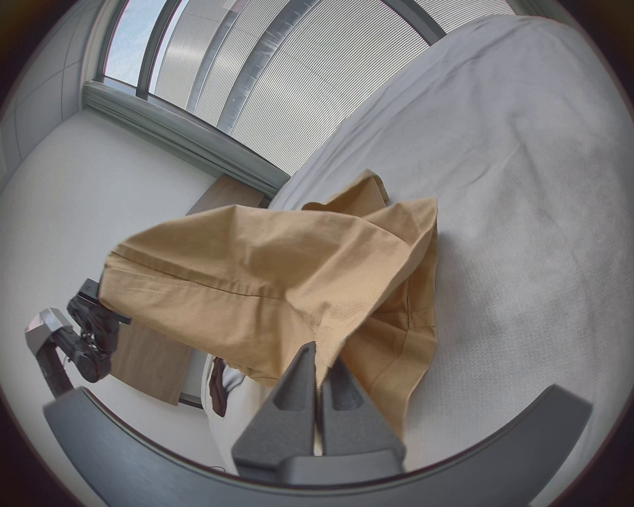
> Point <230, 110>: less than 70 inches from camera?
Yep
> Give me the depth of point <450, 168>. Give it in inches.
5.6 inches
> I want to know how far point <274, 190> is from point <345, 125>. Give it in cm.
79.3 centimetres
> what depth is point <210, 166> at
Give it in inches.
45.4 inches
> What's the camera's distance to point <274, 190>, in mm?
1312 millimetres
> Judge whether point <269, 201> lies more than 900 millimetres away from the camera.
Yep
